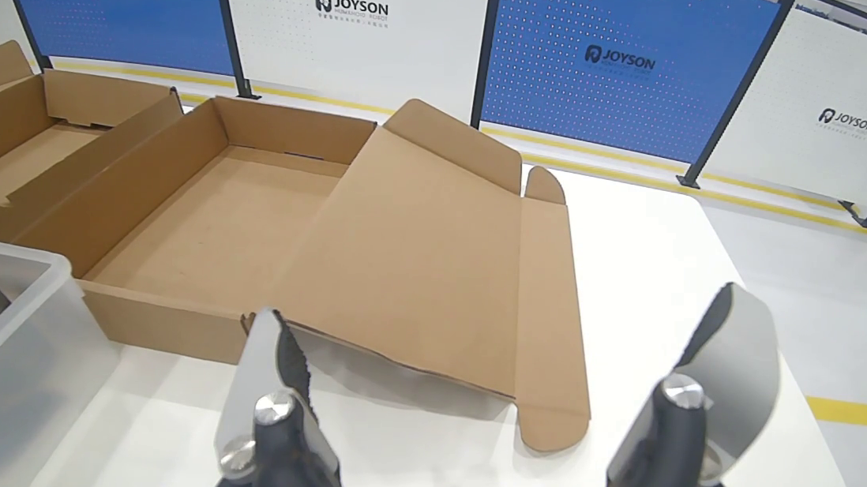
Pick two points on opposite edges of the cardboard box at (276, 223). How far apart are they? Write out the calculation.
Actual span ~ 48.0 cm
Endpoints: (94, 176), (576, 300)
Apparent span = sqrt((576 - 94)**2 + (300 - 176)**2) = 498 px
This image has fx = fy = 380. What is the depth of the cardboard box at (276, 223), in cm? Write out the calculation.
Distance = focal length * actual span / apparent span = 380 * 48.0 / 498 = 36.6 cm
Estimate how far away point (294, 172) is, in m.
0.478
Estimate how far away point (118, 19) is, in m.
2.063
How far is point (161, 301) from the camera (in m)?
0.246
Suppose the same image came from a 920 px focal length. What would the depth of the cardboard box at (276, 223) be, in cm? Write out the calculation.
Distance = focal length * actual span / apparent span = 920 * 48.0 / 498 = 88.7 cm
